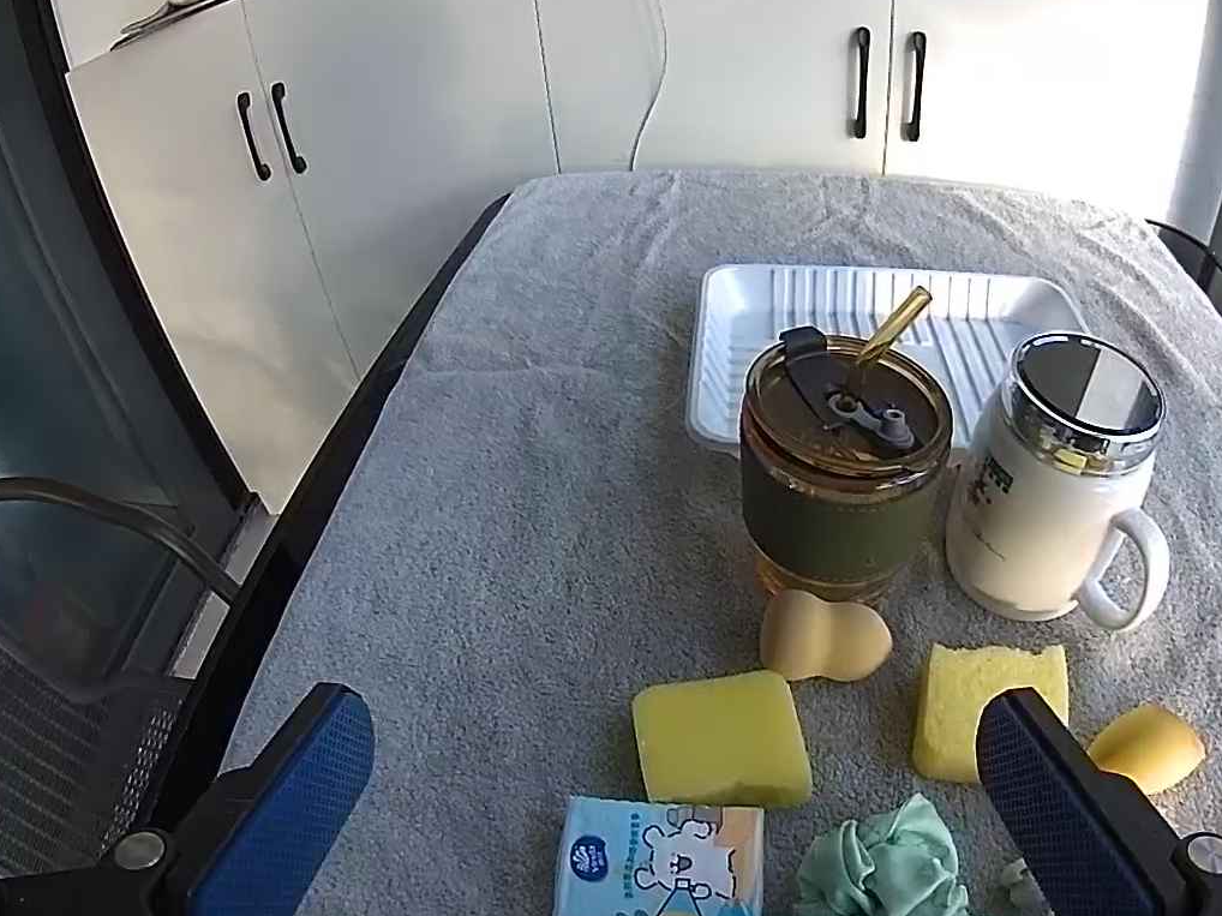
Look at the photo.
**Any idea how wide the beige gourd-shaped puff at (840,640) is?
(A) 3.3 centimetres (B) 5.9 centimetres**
A

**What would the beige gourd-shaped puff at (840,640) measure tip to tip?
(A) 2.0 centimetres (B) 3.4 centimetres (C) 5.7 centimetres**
C

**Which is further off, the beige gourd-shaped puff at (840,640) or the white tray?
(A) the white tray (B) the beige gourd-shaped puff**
A

